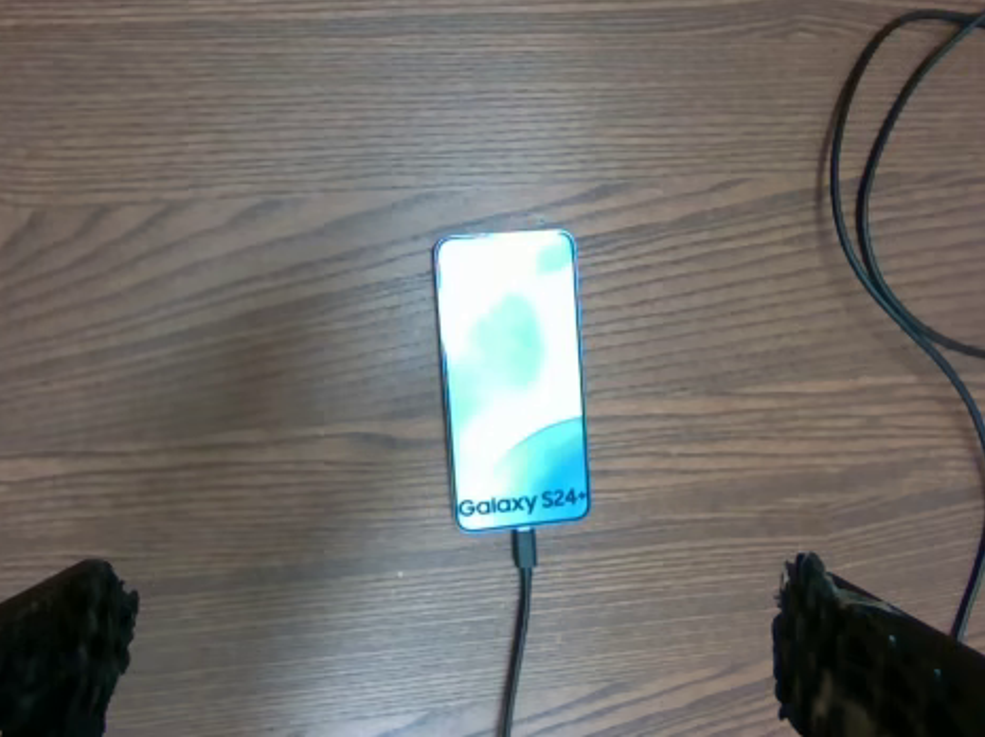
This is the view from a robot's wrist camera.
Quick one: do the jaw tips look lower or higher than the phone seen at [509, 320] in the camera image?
lower
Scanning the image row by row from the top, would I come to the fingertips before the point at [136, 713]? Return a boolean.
true
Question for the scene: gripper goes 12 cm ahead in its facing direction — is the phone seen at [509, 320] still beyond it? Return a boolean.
true
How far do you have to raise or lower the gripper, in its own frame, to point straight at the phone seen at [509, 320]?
7.2 cm down
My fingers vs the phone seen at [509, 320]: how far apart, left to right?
2.6 cm right
